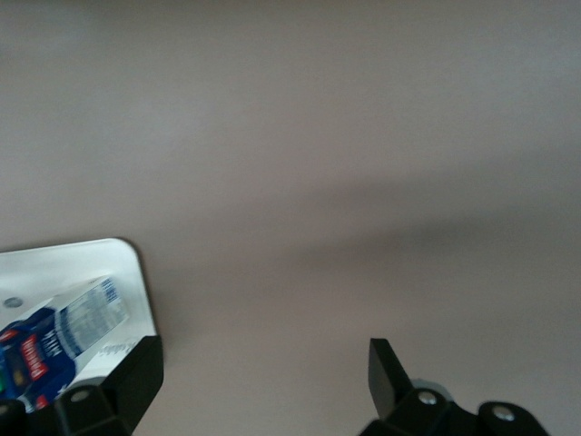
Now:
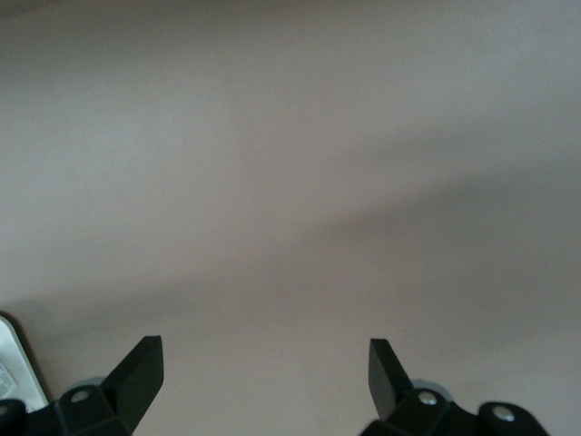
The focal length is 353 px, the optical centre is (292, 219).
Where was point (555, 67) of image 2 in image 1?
out of view
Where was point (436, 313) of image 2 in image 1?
[550, 278]
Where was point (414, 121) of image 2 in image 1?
[557, 83]
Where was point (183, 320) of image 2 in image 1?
[304, 263]
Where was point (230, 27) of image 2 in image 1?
out of view
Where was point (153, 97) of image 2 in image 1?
[313, 38]
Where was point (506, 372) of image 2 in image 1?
out of view
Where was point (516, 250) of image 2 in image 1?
out of view
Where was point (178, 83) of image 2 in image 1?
[339, 26]
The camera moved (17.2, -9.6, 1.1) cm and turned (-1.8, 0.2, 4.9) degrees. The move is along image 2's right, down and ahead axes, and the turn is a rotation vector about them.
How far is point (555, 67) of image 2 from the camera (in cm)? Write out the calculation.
In image 1: out of view, so can't triangulate
Depth by eye ≈ 41.8 cm
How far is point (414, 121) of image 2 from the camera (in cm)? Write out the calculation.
In image 1: (557, 83)
Lens distortion: small
Corrected for the turn = (557, 83) rotated by (1.8, -0.2, -4.9) degrees = (546, 48)
Disparity in x = 546 − 414 = 132 px
Pixels from centre = 546 − 292 = 254 px
Depth = (focal length × move right − pixels from centre × move ahead) / disparity = (353 × 17.2 − 254 × 1.1) / 132 = (6071.6 − 279.4) / 132 = 5792.2 / 132 = 43.9 cm
